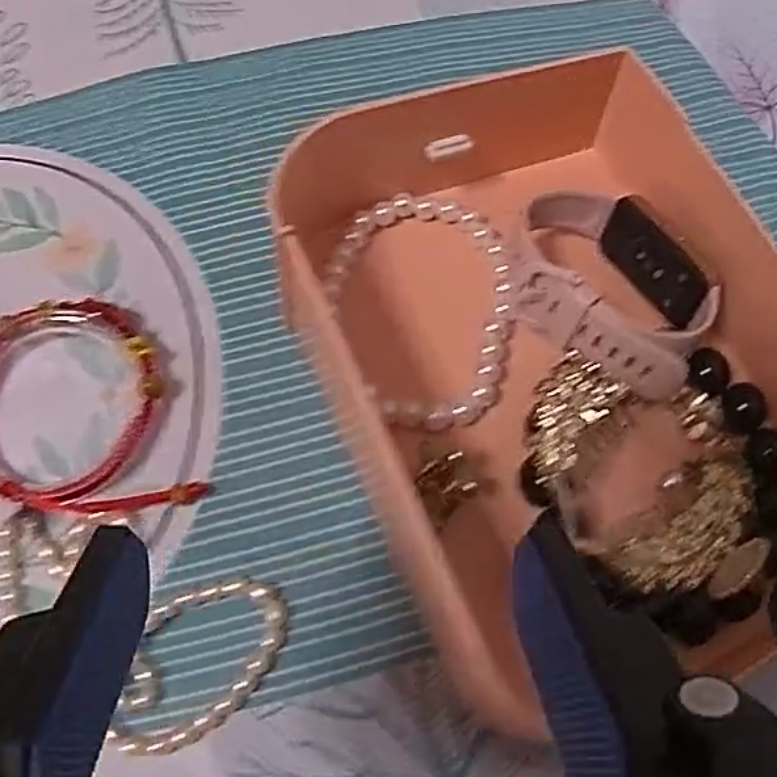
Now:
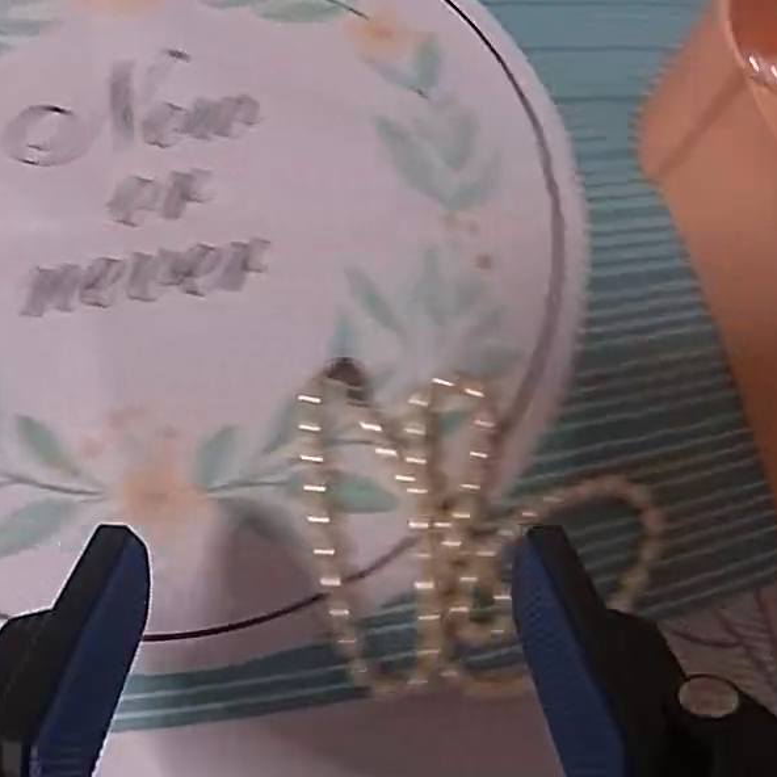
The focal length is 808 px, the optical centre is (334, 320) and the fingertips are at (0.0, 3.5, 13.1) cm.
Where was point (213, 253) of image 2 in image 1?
out of view
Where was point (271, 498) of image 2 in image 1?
out of view
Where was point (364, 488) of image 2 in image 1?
[41, 597]
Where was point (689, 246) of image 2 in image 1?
[320, 380]
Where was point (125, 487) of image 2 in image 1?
out of view
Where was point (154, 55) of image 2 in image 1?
out of view
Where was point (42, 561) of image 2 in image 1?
out of view
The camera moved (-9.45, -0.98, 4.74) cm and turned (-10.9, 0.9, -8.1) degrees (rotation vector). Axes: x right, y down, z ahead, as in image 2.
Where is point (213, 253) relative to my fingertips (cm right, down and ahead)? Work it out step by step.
Match in image 1: out of view, so can't triangulate
Estimated depth ≈ 17.4 cm
Right of the camera = (x - centre x) × depth / focal length = (213 - 334) × 17.4 / 808 = -2.6 cm
Down from the camera = (y - centre y) × depth / focal length = (253 - 320) × 17.4 / 808 = -1.4 cm
From the fingertips = (right, down, depth) - fingertips = (-2.6, -1.4, 17.4) - (0.0, 3.5, 13.1) = (-2.6, -4.9, 4.3) cm
Is that point where the fingertips would close? no
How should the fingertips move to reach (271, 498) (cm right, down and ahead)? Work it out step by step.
Match in image 1: out of view, so can't triangulate
Estimated depth ≈ 15.7 cm
Right of the camera = (x - centre x) × depth / focal length = (271 - 334) × 15.7 / 808 = -1.2 cm
Down from the camera = (y - centre y) × depth / focal length = (498 - 320) × 15.7 / 808 = 3.5 cm
From the fingertips = (right, down, depth) - fingertips = (-1.2, 3.5, 15.7) - (0.0, 3.5, 13.1) = (-1.2, 0.0, 2.6) cm
Is that point where the fingertips would close? no
